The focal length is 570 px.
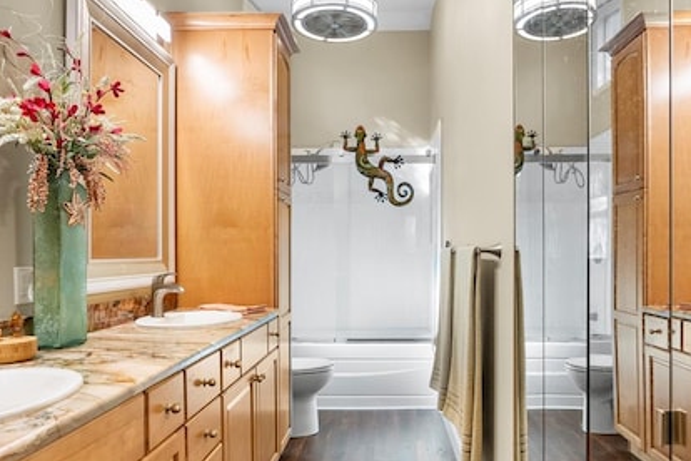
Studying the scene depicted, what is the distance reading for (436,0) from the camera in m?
4.00

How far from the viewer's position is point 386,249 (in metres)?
4.44

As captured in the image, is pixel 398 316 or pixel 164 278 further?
pixel 398 316

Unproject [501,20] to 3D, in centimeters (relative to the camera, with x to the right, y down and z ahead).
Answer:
(56, -74, 203)

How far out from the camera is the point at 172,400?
58.6 inches

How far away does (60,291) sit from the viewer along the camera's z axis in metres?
1.75

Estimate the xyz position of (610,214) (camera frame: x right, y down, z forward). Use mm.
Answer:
(520, -31, 1089)

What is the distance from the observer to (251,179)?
9.66ft

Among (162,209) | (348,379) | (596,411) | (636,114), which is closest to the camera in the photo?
(636,114)

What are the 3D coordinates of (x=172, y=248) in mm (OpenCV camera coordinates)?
(-849, 92, 2901)

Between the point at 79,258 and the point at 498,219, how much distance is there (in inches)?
54.9

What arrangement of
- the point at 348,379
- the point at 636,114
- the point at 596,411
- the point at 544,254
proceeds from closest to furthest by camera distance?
the point at 636,114
the point at 596,411
the point at 544,254
the point at 348,379

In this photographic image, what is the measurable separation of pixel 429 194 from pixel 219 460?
2.89 metres

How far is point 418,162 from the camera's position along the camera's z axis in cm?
439

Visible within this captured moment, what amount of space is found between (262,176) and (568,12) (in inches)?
73.1

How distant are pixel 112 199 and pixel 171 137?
646 mm

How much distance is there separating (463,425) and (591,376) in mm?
1082

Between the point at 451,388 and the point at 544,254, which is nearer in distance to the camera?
the point at 544,254

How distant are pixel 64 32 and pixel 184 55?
36.3 inches

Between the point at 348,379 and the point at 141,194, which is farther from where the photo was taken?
the point at 348,379

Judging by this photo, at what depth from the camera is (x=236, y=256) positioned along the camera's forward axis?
2931mm

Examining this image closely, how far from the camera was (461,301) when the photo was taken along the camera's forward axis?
8.03 ft

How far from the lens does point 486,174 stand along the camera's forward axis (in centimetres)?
224
